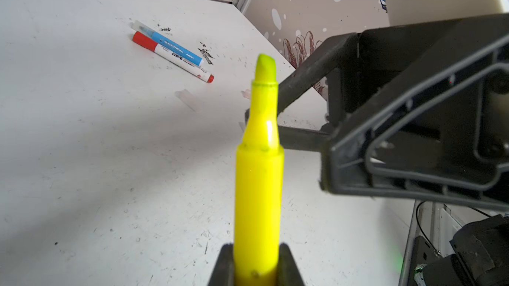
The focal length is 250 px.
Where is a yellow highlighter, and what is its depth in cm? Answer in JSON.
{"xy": [261, 153], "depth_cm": 6.7}
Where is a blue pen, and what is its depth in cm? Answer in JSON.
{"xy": [137, 26], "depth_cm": 44.7}
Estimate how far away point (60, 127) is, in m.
0.26
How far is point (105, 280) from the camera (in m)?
0.20
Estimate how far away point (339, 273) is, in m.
0.33
